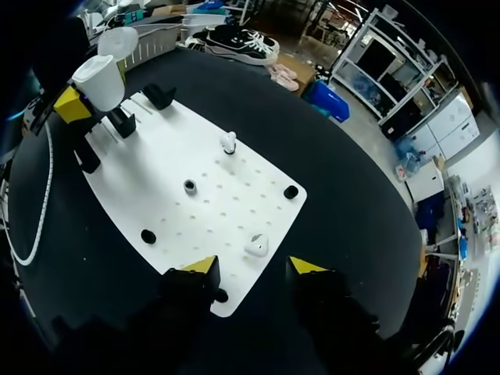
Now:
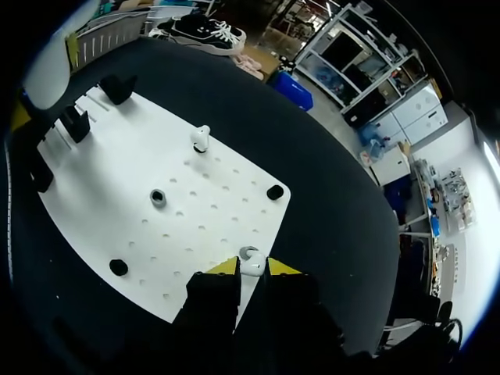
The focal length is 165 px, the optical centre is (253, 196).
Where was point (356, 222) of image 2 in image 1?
[374, 231]
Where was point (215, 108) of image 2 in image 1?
[245, 117]
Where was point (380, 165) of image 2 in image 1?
[415, 180]
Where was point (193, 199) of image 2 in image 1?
[219, 191]
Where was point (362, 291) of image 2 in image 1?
[371, 302]
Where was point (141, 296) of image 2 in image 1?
[162, 263]
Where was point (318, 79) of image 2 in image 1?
[355, 89]
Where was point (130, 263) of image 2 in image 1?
[159, 235]
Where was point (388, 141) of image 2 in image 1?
[424, 155]
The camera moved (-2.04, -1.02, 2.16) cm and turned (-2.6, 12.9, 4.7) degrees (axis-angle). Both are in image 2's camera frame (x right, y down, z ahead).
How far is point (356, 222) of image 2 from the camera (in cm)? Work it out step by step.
Match in image 1: (374, 231)
Lens distortion: too large to triangulate
Estimated depth ≈ 21.9 cm
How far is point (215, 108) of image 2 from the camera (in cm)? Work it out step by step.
Match in image 1: (245, 117)
Lens distortion: too large to triangulate
Estimated depth ≈ 17.5 cm
